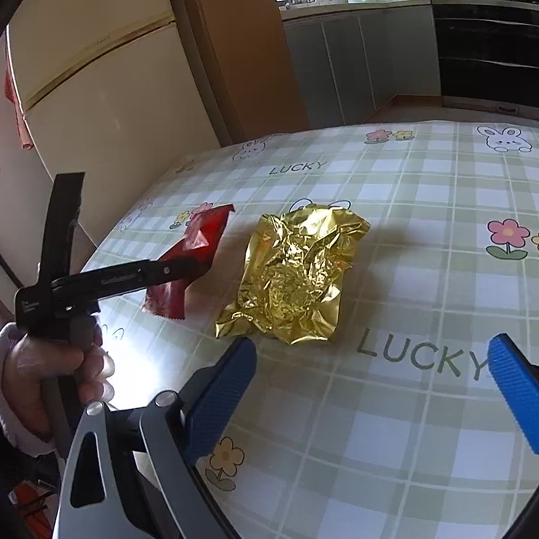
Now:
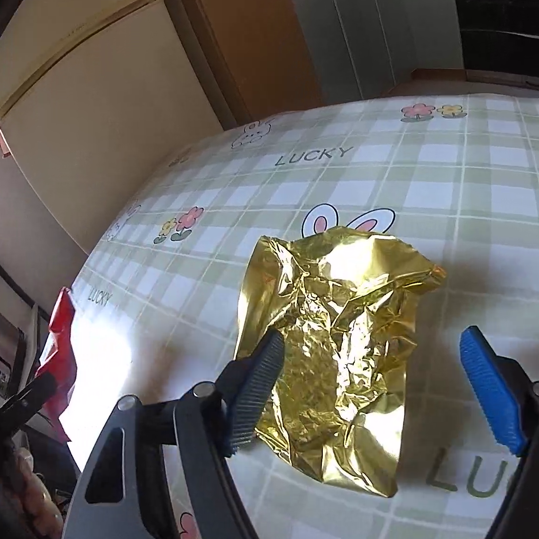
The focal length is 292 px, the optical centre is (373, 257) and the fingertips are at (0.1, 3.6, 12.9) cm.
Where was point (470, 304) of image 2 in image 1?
[392, 251]
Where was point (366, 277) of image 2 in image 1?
[325, 229]
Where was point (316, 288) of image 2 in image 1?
[297, 240]
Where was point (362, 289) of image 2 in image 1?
[322, 235]
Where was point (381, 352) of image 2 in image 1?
[330, 268]
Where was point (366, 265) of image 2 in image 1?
[326, 224]
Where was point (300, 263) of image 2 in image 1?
[288, 227]
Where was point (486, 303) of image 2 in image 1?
[402, 250]
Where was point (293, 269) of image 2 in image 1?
[283, 231]
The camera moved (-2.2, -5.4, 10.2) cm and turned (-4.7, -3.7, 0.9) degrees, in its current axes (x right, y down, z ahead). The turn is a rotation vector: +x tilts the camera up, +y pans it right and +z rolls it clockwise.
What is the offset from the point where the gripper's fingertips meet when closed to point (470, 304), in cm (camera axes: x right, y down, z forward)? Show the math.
Same point in image 1: (392, 251)
Lens distortion: small
Without the rotation = (392, 251) rotated by (4.7, 3.7, -0.9) degrees = (411, 226)
Disparity in y = 226 - 304 = -78 px
Pixels from centre = 226 - 257 = -31 px
Depth = (focal length * move down - pixels from centre * move ahead) / disparity = (292 * (-5.4) - (-31) * 10.2) / (-78) = (-1576.8 - (-316.2)) / (-78) = -1260.6 / (-78) = 16.2 cm
Right of the camera: about 5.7 cm
Down from the camera: about 2.7 cm
Offset = (right, down, depth) - fingertips = (5.7, 2.7, 16.2) - (0.1, 3.6, 12.9) = (5.6, -0.9, 3.3) cm
Between the fingers? no
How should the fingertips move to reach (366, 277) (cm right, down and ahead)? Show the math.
Same point in image 1: (325, 229)
Lens distortion: small
Without the rotation = (325, 229) rotated by (4.7, 3.7, -0.9) degrees = (343, 206)
Disparity in y = 206 - 277 = -71 px
Pixels from centre = 206 - 257 = -51 px
Depth = (focal length * move down - pixels from centre * move ahead) / disparity = (292 * (-5.4) - (-51) * 10.2) / (-71) = (-1576.8 - (-520.2)) / (-71) = -1056.6 / (-71) = 14.9 cm
Right of the camera = (x - centre x) * depth / focal length = (366 - 373) * 14.9 / 292 = -0.4 cm
Down from the camera = (y - centre y) * depth / focal length = (277 - 257) * 14.9 / 292 = 1.0 cm
Offset = (right, down, depth) - fingertips = (-0.4, 1.0, 14.9) - (0.1, 3.6, 12.9) = (-0.5, -2.6, 2.0) cm
Between the fingers? no
